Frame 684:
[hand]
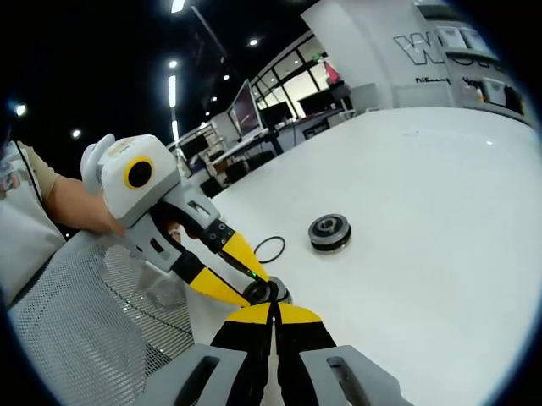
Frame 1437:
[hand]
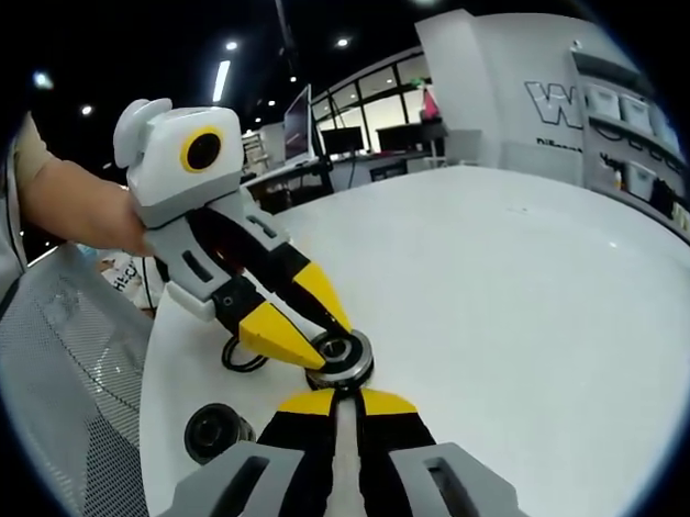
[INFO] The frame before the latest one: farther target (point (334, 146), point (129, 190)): point (334, 146)
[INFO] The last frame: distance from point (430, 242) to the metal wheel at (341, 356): 20.3 cm
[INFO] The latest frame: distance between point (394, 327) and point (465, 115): 243.8 cm
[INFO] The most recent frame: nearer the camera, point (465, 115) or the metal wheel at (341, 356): the metal wheel at (341, 356)
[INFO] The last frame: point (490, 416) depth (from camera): 8.3 cm
